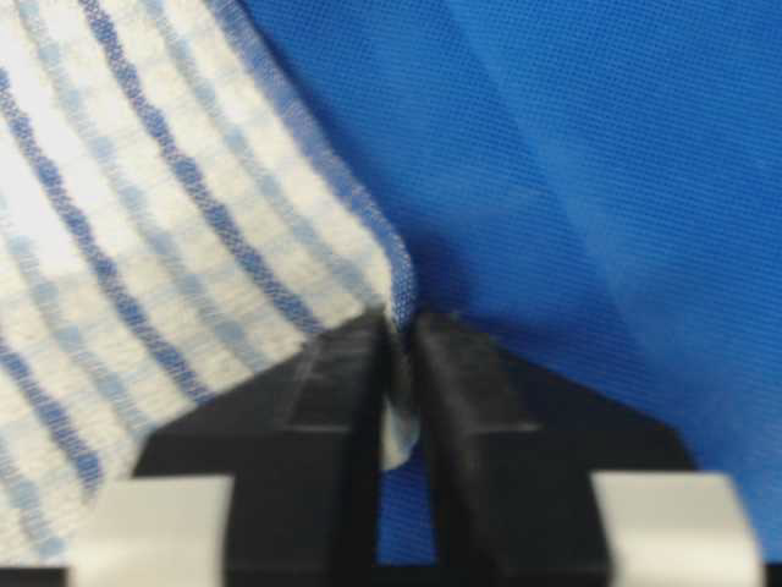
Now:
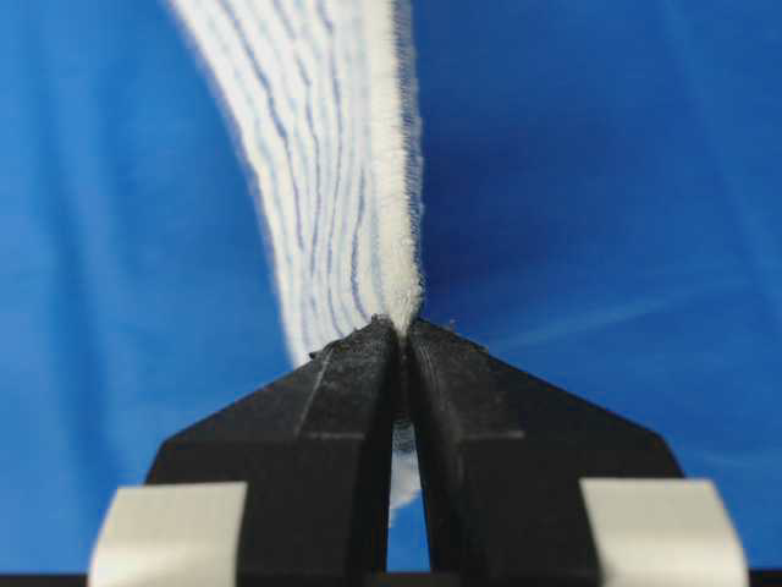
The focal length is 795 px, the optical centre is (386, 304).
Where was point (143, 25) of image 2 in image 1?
out of view
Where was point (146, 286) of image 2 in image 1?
out of view
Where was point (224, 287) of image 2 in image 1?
out of view
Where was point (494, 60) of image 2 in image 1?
out of view
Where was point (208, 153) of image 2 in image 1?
out of view
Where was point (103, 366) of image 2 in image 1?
out of view
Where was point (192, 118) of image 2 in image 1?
out of view
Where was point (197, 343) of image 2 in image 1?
out of view
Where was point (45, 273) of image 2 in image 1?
out of view
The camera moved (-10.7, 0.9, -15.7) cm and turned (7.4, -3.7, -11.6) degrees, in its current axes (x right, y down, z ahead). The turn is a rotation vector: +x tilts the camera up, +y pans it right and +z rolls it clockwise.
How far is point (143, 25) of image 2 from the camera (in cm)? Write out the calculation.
Same point in image 1: out of view, so can't triangulate
Depth by eye: about 37.8 cm
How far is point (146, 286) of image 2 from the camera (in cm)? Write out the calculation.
Same point in image 1: out of view, so can't triangulate
Depth by eye: about 34.7 cm
